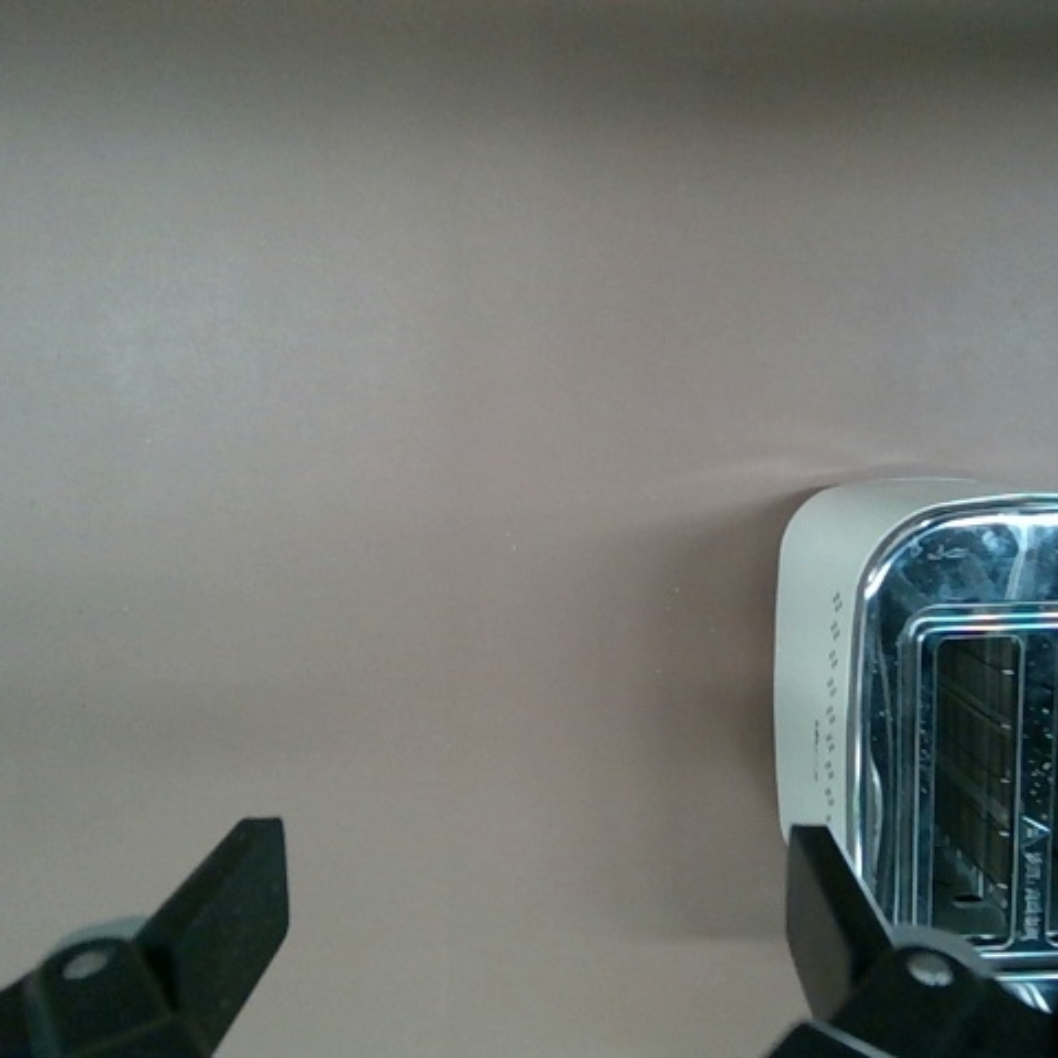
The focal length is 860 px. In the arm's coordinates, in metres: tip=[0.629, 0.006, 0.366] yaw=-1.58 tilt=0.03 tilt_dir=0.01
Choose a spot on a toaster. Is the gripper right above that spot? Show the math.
Toaster: pixel (1028, 748)
Spot straight below the gripper: (578, 578)
Error right in the picture ≈ 0.192 m
Error up in the picture ≈ -0.050 m
Picture right, in the arm's axes = (cos(yaw), sin(yaw)) = (cos(-1.58), sin(-1.58)) = (-0.009, -1.000)
Picture up, in the arm's axes = (-sin(yaw), cos(yaw)) = (1.000, -0.009)
Move = error right · picture right + error up · picture up = 0.192 · (-0.009, -1.000) + (-0.050) · (1.000, -0.009) = (-0.052, -0.192) m
Target = tip + move = (0.629, 0.006) + (-0.052, -0.192) = (0.577, -0.186) m
Distance to move = √((-0.052)² + (-0.192)²) = 0.199 m
Lined up (within 0.02 m)? 0.199 ≥ 0.02, so no
